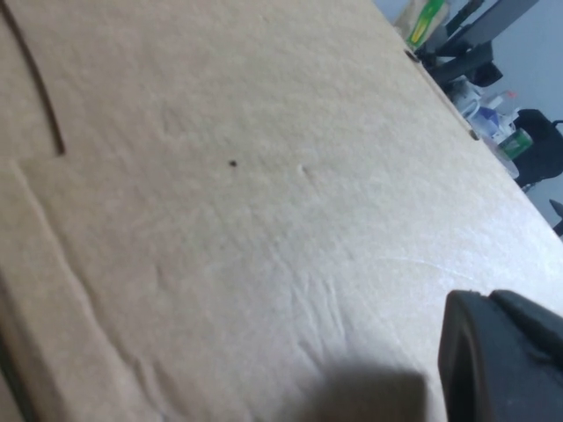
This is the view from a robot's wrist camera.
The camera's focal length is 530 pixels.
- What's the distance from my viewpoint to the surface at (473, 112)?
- 64.1 inches
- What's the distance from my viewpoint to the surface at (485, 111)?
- 66.3 inches
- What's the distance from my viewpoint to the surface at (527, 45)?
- 71.1 inches
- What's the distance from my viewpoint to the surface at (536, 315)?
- 4.0 inches
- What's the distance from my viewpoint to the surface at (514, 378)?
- 3.1 inches
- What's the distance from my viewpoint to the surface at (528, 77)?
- 71.6 inches
